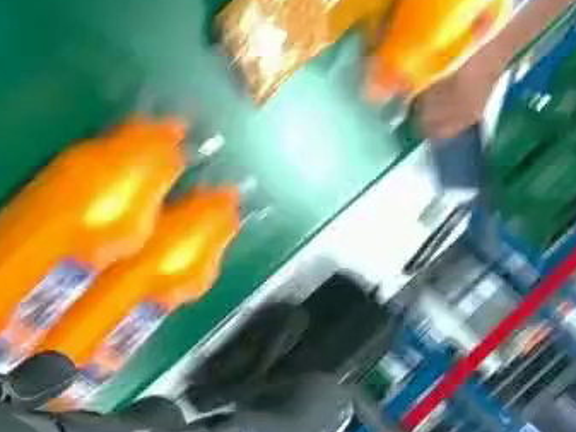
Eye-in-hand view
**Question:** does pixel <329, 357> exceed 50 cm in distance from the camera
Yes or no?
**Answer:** yes

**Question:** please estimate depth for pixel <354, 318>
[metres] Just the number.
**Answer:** 1.034

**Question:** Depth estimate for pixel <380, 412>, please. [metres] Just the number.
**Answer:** 2.433

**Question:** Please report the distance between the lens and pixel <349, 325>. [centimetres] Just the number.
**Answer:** 102.7

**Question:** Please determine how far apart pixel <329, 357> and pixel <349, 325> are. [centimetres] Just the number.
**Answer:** 6.2

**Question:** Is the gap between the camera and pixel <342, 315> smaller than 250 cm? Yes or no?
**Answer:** yes

